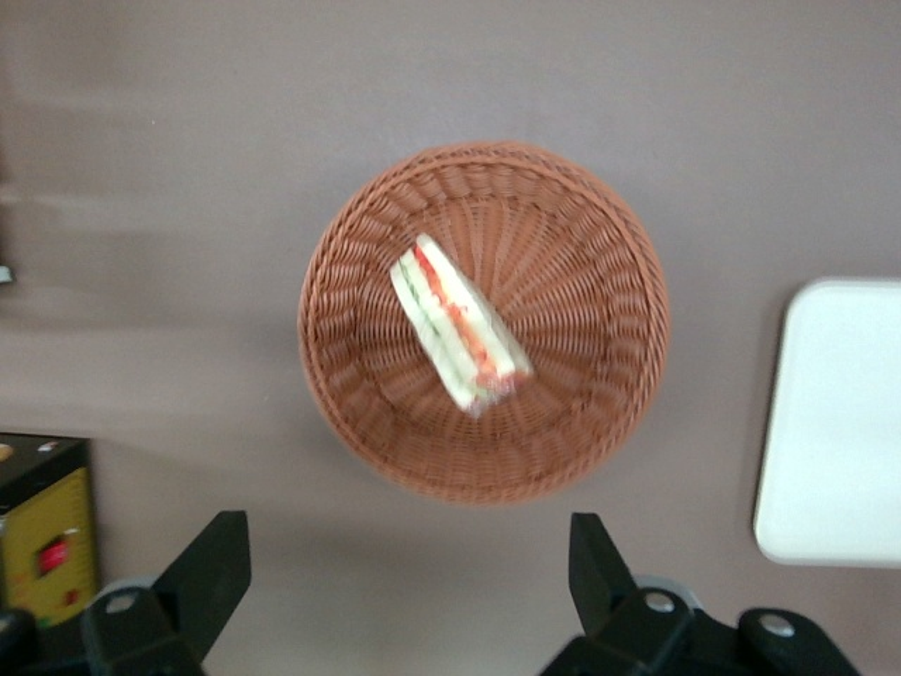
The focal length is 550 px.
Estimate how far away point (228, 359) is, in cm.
49.9
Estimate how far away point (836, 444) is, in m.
0.502
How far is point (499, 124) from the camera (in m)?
0.452
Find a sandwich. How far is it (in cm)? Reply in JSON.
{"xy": [480, 362], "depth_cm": 36.8}
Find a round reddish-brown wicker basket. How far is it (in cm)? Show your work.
Location: (558, 252)
Opposite edges: (407, 487), (561, 158)
Size in the image = √((561 - 407)² + (487 - 158)²) = 363 px
Real size ≈ 29.0 cm
Distance = focal length × real size / size in the image = 550 × 29.0 / 363 = 43.9 cm
